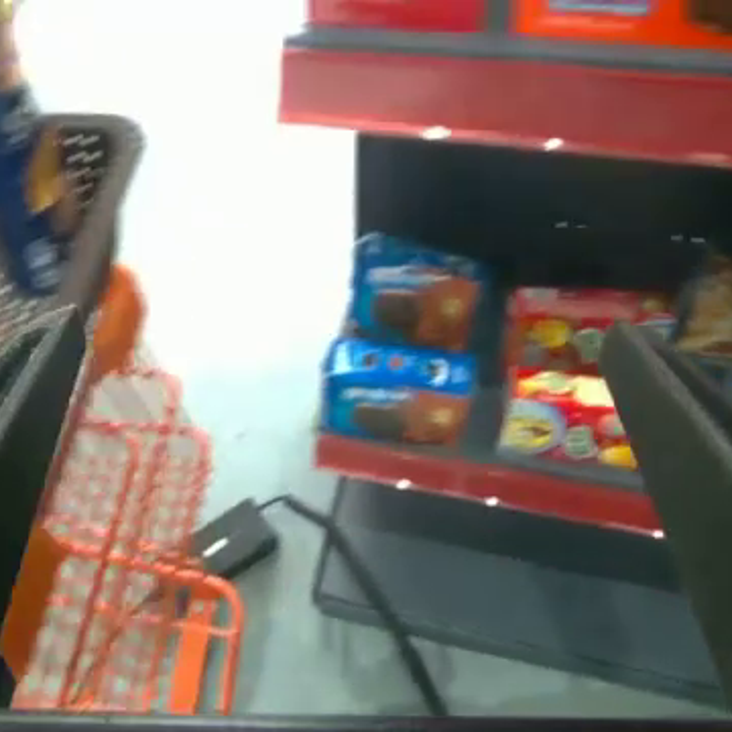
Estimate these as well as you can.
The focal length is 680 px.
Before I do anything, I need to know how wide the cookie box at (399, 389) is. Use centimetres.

Just about 13.4 centimetres.

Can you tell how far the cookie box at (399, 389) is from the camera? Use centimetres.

Maybe 61.7 centimetres.

